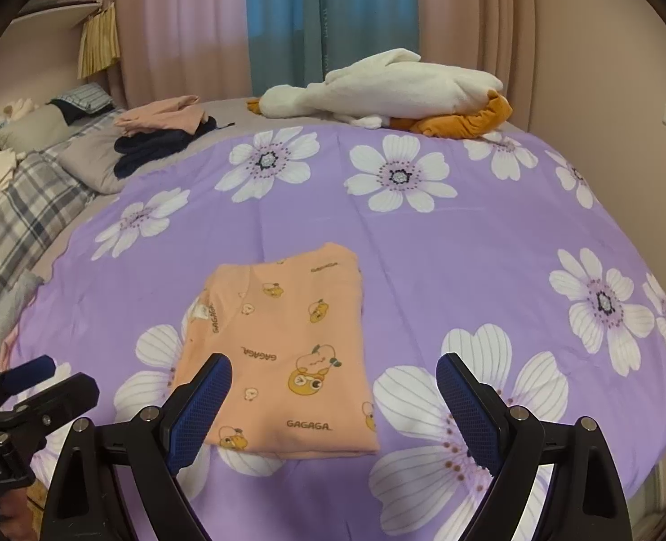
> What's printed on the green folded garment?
It's peach-orange, with cartoon ducks and GAGAGA text.
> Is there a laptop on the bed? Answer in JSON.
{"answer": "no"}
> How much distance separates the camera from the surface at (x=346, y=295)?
Depth: 28 centimetres.
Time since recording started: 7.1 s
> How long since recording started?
It has been 7.1 s since recording started.
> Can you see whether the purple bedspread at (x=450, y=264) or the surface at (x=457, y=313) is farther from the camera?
The purple bedspread at (x=450, y=264) is further.
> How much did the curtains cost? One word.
Unknown
